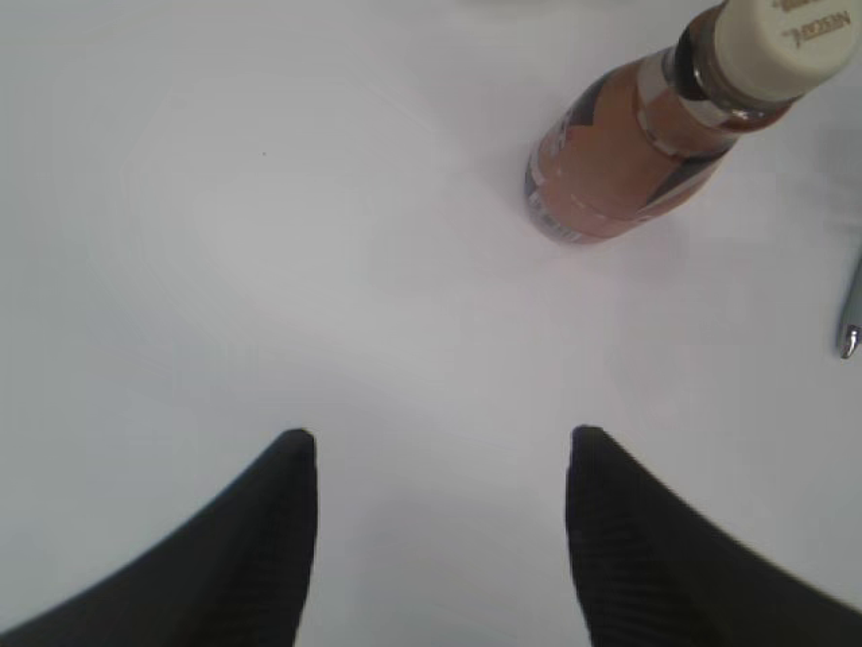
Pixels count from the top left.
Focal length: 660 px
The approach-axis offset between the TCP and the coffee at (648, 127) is eleven centimetres.
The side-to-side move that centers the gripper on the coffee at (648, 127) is seven centimetres to the right.
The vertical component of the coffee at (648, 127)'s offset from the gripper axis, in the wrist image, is five centimetres up.
